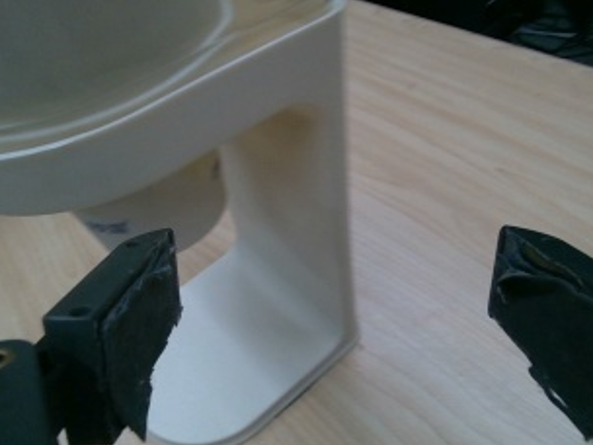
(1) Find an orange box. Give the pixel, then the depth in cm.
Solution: can't see any orange box
(2) Where in the image can you see the lowest cup?
Solution: x=168, y=207
